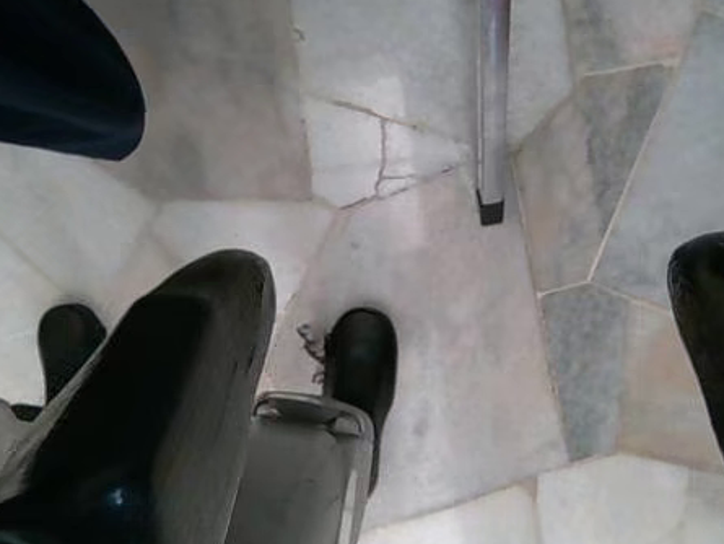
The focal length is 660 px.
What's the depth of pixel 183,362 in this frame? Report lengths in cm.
It's roughly 6.7 cm from the lens.
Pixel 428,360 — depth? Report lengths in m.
About 0.661 m from the camera.
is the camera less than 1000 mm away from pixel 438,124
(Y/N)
Y
